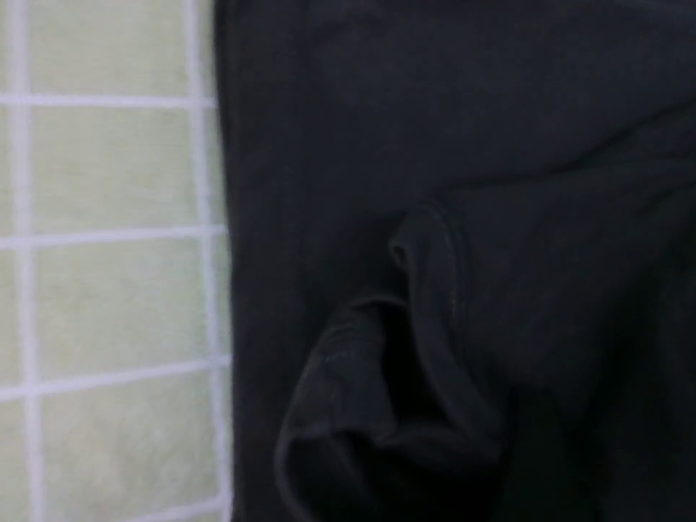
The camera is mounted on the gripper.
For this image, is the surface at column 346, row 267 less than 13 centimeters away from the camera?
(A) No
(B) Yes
(A) No
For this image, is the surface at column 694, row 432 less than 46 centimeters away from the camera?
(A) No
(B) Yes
(B) Yes
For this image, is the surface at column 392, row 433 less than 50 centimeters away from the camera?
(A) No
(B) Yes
(B) Yes
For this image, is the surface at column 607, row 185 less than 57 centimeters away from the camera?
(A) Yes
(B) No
(A) Yes
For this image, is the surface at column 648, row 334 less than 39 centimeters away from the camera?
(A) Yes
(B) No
(A) Yes
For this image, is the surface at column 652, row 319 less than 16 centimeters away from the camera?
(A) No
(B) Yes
(A) No
